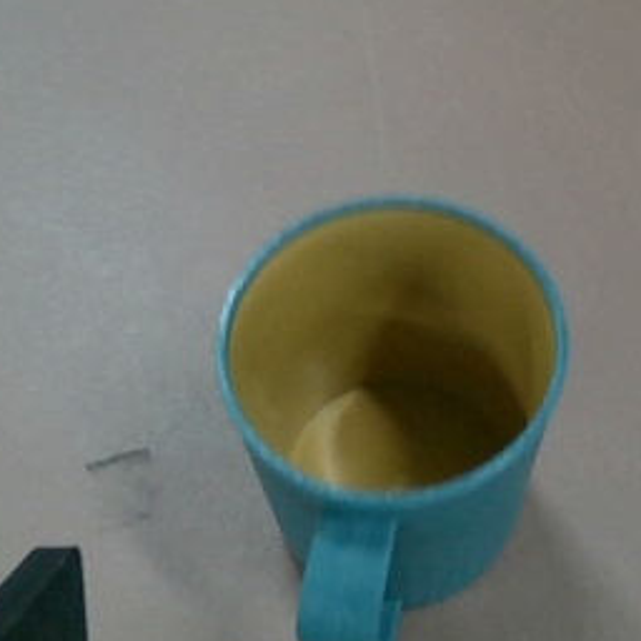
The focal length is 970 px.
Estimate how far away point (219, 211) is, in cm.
37.2
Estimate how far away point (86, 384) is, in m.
0.327
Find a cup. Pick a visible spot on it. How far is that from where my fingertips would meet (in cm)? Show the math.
Where the fingertips would meet: at (370, 608), depth: about 16.4 cm
Cup: at (391, 341), depth: about 30.1 cm
Forward = object depth - fingertip depth = 30.1 - 16.4 = 13.7 cm
Right of the fingertips: about -0.2 cm
Down from the fingertips: about -3.1 cm
Straight-line distance = sqrt(forward^2 + right^2 + down^2) = sqrt(13.7^2 + (-0.2)^2 + (-3.1)^2) = 14.0 cm
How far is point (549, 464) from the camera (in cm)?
31.3
